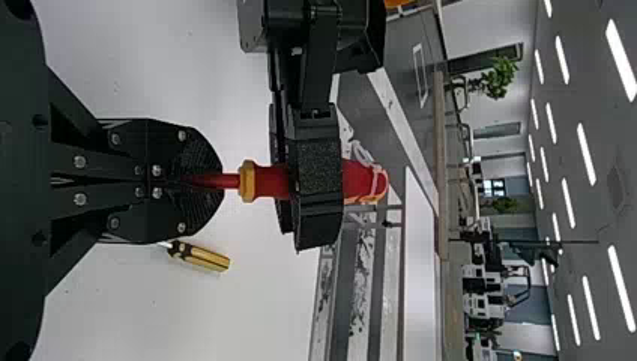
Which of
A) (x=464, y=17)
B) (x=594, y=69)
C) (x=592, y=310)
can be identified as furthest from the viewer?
(x=464, y=17)

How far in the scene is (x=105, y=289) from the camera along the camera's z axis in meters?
0.285

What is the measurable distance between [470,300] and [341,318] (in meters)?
7.271

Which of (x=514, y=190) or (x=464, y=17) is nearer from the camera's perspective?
(x=464, y=17)

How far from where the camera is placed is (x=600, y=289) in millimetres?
6042

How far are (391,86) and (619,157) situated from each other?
3.493 metres

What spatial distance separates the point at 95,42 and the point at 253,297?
0.347 meters

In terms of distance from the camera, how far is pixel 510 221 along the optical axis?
12194 mm

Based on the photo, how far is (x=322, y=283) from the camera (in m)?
2.125

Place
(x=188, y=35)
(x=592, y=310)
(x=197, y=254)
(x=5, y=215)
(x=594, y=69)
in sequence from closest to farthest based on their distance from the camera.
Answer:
(x=5, y=215)
(x=197, y=254)
(x=188, y=35)
(x=594, y=69)
(x=592, y=310)

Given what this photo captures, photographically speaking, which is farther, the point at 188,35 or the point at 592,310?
the point at 592,310

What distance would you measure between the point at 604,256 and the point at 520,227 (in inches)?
270.21

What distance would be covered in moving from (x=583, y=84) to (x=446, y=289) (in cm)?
451.3

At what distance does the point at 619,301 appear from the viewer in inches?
205.31

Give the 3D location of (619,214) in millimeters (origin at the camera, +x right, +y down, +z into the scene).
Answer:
(4432, 528, 4844)

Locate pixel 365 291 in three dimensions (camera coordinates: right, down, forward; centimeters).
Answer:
(36.3, 96.4, 280.6)

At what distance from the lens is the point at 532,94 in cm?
967.9

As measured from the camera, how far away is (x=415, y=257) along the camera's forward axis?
1331 millimetres

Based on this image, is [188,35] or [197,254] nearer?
[197,254]

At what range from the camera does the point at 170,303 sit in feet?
1.114

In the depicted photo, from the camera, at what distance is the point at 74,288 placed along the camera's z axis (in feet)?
0.868

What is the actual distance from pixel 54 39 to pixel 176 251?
216 mm

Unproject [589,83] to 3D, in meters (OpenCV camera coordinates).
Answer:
(4.548, -1.635, 5.528)
